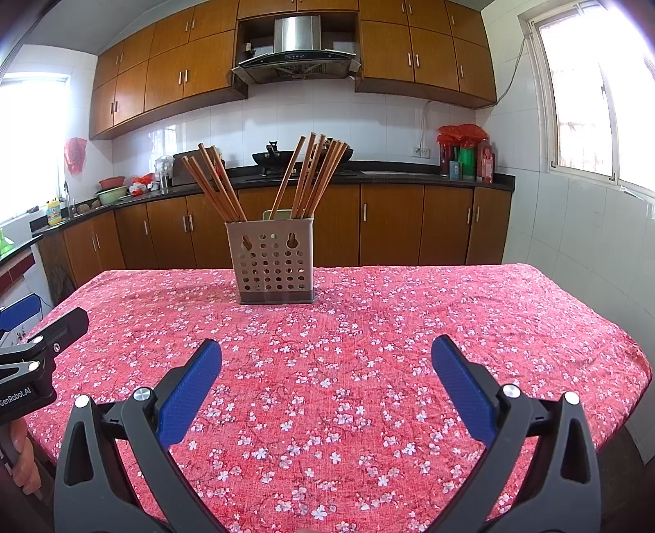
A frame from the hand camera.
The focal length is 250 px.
* **the surface at column 283, row 84 or the surface at column 426, row 310 in front:** the surface at column 426, row 310
* **farther-by the surface at column 360, row 53 vs the surface at column 380, row 464:** 1.14 meters
* **more distant: the surface at column 188, row 297 or the surface at column 382, row 199:** the surface at column 382, row 199
* **the surface at column 443, row 124 depth value:** 1.80 meters
* **the surface at column 443, row 124 to the surface at column 188, row 297 straight line:** 2.30 meters
* **line length the surface at column 382, row 199 to the surface at column 426, row 310:** 1.23 meters
